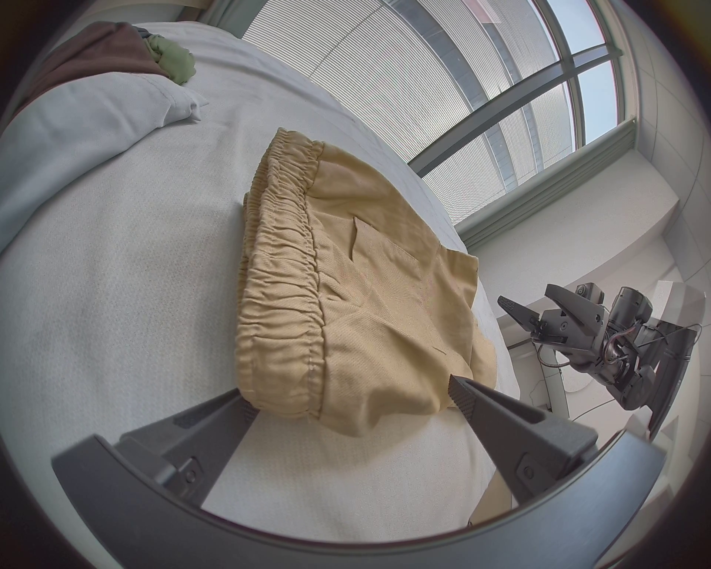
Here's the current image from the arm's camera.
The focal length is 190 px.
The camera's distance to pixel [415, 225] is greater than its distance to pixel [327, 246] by twelve centimetres.
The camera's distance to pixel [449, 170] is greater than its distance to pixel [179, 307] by one hundred eleven centimetres.
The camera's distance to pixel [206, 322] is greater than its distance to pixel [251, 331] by two centimetres.
